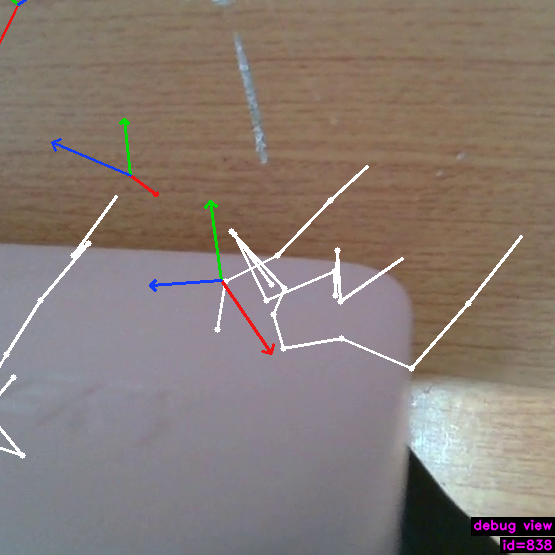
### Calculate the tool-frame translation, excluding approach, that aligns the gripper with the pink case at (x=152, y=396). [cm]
left by 2.1 cm, up by 2.6 cm

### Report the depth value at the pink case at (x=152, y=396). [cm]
approx. 6.6 cm

